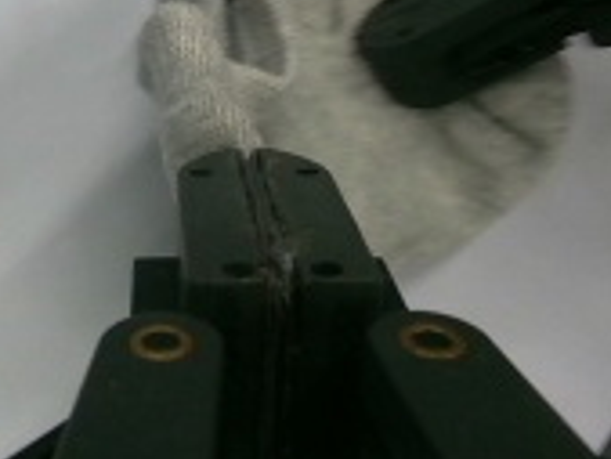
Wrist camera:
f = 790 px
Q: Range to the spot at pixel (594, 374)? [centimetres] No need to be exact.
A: About 24 cm
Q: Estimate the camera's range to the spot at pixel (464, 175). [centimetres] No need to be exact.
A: About 20 cm
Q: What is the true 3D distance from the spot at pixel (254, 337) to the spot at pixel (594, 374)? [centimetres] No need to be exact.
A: About 18 cm
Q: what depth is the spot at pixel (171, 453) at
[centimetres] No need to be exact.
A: About 6 cm
